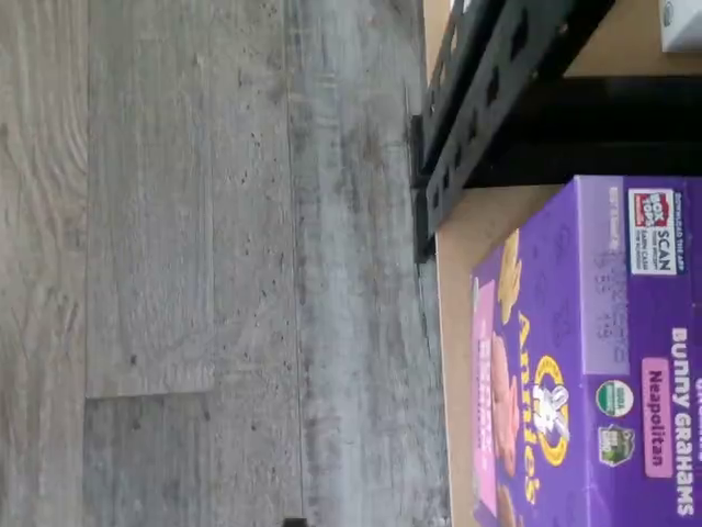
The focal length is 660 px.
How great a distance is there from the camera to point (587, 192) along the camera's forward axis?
0.635ft

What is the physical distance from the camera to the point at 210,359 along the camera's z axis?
0.45 meters

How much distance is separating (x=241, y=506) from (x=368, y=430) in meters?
0.10

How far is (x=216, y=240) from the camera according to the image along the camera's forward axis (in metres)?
0.46

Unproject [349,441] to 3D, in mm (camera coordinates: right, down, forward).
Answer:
(-8, 112, 444)

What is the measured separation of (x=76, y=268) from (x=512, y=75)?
350mm

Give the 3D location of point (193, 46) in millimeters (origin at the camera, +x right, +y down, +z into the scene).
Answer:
(-122, -167, 486)

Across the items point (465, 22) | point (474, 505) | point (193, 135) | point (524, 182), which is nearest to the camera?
point (465, 22)

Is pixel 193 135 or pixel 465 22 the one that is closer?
pixel 465 22

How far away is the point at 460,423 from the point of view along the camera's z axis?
378 mm

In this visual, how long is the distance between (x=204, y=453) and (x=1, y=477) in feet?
0.43

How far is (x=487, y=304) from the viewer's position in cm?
32.2

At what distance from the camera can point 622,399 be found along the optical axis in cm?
18.2

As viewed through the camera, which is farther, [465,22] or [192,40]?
[192,40]

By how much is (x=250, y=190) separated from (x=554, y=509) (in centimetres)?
32.4

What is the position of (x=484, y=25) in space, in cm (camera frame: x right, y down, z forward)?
(4.9, -9.8, 26.2)

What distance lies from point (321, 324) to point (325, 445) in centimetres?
8.1

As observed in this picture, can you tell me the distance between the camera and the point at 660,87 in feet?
1.11

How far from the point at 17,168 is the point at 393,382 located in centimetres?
30.2

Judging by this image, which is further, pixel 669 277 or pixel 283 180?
pixel 283 180

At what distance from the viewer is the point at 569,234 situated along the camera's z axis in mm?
199

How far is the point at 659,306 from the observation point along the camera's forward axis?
0.609 feet

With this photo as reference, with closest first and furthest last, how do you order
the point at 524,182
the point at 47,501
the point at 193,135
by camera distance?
the point at 524,182 → the point at 47,501 → the point at 193,135
